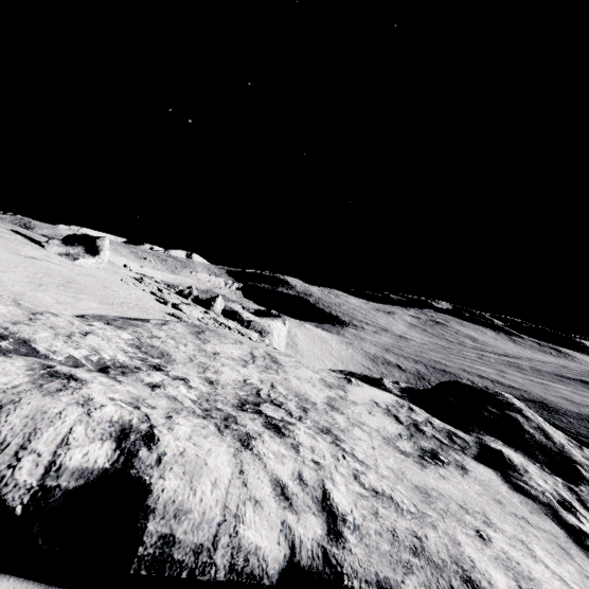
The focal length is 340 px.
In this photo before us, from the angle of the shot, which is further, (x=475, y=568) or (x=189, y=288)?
(x=189, y=288)

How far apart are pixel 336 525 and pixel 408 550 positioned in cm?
122

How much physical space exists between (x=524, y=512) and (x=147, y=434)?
351 inches

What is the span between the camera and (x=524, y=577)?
558 centimetres

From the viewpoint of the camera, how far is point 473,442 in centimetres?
1089

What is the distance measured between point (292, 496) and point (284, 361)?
776cm

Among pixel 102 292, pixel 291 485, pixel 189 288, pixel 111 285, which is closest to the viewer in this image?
pixel 291 485

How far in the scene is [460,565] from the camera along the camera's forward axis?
17.3 feet

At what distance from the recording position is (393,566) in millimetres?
4715

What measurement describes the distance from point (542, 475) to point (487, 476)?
250cm

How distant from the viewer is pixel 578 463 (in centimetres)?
1155

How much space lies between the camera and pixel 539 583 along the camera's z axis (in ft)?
18.3

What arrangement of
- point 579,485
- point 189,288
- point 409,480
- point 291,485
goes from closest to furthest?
point 291,485, point 409,480, point 579,485, point 189,288

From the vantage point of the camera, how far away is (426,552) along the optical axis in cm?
521

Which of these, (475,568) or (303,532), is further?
(475,568)

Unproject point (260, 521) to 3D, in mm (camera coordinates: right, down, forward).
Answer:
(-409, 2719, 4182)

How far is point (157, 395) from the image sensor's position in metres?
5.79

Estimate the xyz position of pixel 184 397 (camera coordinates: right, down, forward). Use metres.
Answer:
(-2.03, 1.91, 6.39)

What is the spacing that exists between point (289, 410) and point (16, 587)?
582 cm

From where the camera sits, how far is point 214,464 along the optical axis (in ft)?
14.0

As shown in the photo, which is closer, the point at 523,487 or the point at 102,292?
the point at 523,487

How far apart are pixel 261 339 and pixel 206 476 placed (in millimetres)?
30416

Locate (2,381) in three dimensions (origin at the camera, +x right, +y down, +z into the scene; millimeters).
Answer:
(-3317, 995, 3955)
